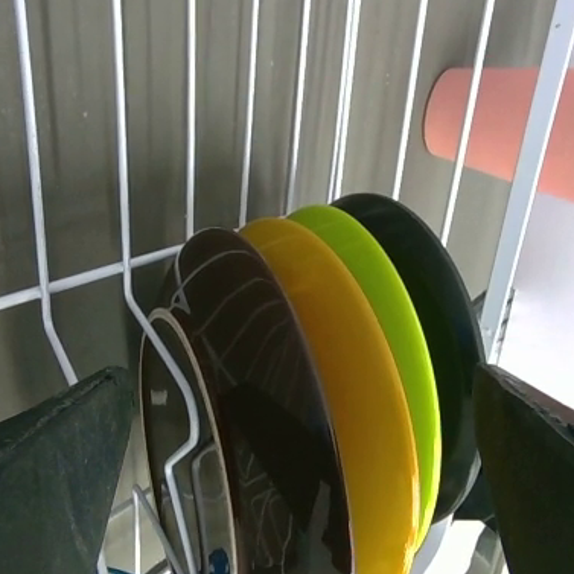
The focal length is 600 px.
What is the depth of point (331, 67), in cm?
30.3
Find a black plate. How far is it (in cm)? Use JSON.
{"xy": [414, 248], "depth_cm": 22.4}
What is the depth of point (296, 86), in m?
0.285
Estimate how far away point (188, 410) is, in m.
0.179
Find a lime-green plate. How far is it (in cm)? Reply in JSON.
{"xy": [353, 244], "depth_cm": 20.3}
